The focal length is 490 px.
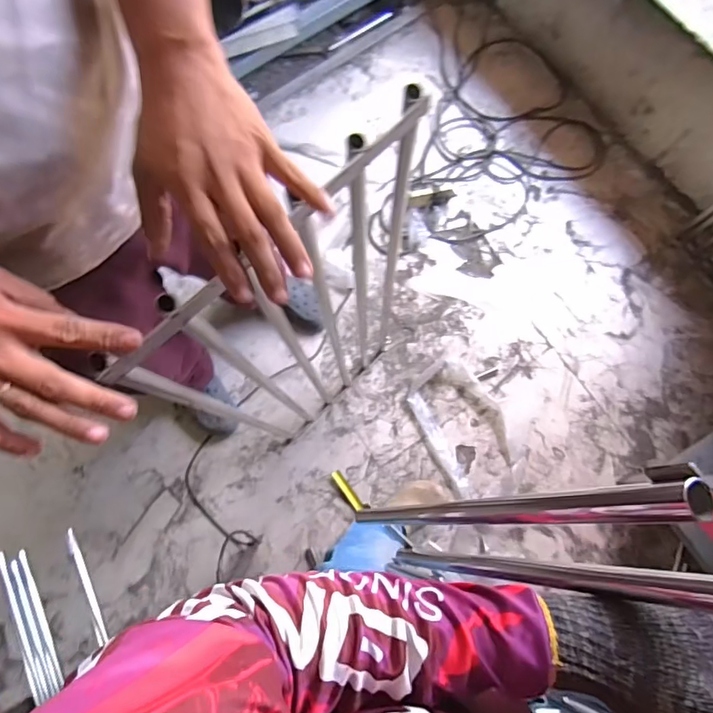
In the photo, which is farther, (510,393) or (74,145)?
(510,393)

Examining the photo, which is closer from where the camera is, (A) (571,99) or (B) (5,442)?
(B) (5,442)

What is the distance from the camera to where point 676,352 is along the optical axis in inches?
54.30

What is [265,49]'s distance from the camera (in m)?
1.386

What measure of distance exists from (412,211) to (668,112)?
0.728m

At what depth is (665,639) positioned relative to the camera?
0.929 ft

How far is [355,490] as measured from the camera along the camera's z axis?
131.7 cm

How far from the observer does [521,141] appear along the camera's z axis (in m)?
1.506

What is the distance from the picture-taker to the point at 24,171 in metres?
0.375

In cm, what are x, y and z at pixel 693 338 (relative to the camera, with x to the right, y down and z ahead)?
(95.3, -5.1, 139.2)

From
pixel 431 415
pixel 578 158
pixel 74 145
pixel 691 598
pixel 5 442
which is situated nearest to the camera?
pixel 691 598

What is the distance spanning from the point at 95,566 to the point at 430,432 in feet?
3.120

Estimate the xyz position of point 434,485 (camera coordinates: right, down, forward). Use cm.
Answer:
(20.7, 34.2, 129.7)

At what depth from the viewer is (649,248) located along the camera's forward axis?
1437mm

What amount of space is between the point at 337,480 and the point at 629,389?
2.774 ft

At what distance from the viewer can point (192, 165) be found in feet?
1.168

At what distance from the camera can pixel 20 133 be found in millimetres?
357

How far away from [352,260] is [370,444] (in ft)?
1.813

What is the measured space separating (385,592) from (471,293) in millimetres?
1209

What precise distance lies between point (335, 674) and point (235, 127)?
1.228ft

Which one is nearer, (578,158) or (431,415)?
(431,415)

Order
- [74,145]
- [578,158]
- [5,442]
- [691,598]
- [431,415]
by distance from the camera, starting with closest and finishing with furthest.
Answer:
[691,598], [5,442], [74,145], [431,415], [578,158]

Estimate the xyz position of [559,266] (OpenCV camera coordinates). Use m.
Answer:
(0.598, -0.266, 1.446)
